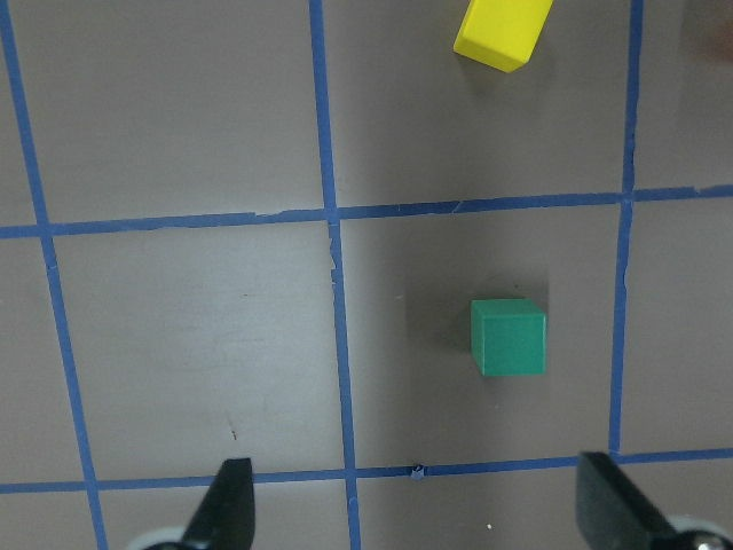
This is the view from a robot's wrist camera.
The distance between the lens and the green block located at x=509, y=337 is 0.408 m.
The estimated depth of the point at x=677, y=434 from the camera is 0.480 m.
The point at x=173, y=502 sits 0.496 m from the camera.
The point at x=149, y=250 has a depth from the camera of 0.445 m.
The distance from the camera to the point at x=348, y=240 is 0.443 m.
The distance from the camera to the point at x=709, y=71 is 0.414 m.
